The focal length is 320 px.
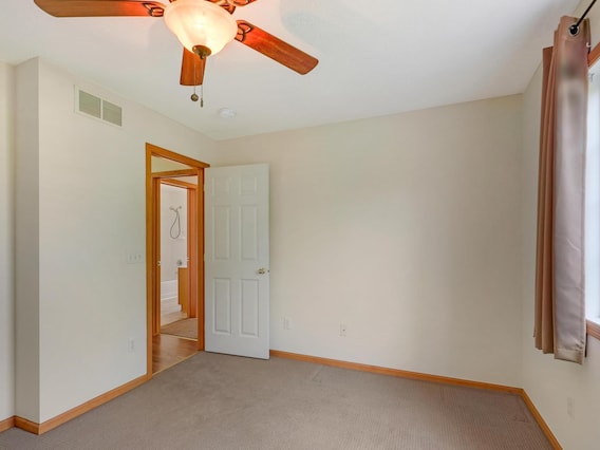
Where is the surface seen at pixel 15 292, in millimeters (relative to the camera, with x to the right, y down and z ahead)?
(-1937, 456, 2133)

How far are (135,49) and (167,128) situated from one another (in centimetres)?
121

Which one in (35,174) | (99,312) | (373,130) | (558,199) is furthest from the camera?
(373,130)

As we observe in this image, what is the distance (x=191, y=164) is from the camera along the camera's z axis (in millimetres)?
3492

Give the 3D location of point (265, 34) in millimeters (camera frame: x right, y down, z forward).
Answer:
(-145, -794, 1349)

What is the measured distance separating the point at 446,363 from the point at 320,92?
101 inches

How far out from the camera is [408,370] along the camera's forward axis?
3025 mm

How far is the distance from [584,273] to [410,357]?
1769mm

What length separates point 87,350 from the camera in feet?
7.72

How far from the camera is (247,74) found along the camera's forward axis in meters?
2.30

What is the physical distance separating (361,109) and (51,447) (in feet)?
11.1

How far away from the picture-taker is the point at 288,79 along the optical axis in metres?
2.40

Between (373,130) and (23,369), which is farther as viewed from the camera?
(373,130)

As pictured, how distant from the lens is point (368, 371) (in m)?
3.14

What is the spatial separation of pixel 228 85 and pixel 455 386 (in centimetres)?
312

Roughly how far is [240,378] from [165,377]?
2.28 feet

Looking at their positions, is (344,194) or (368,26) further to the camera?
(344,194)

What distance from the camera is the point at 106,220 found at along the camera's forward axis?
8.24 feet

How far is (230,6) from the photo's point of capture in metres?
1.26

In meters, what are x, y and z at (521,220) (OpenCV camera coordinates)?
(1.79, -0.04, 2.70)

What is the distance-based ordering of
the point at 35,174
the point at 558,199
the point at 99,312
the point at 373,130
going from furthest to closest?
1. the point at 373,130
2. the point at 99,312
3. the point at 35,174
4. the point at 558,199

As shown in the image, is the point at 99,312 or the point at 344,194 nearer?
the point at 99,312

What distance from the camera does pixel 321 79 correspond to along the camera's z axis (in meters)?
2.40
